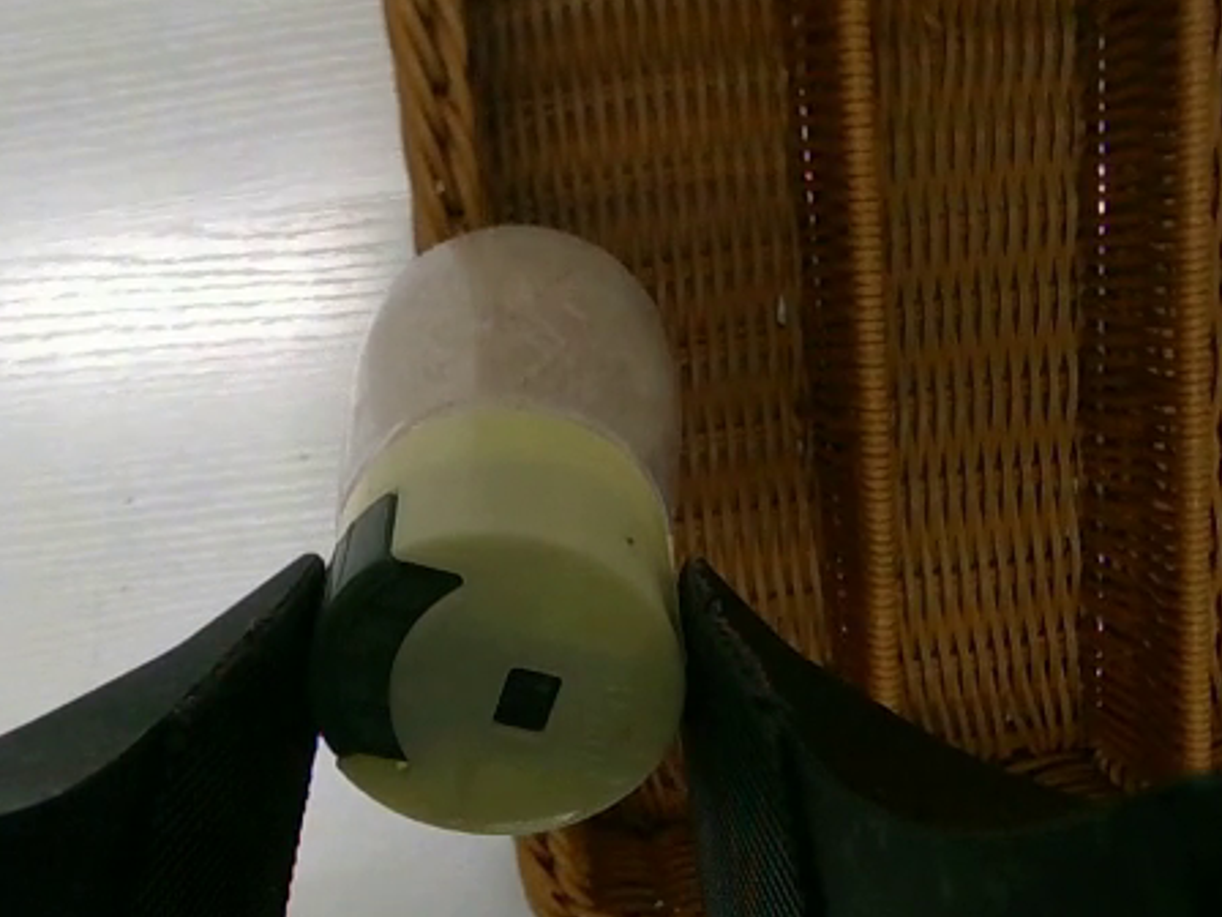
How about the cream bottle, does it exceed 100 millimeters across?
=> nope
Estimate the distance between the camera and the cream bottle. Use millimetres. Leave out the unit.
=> 121
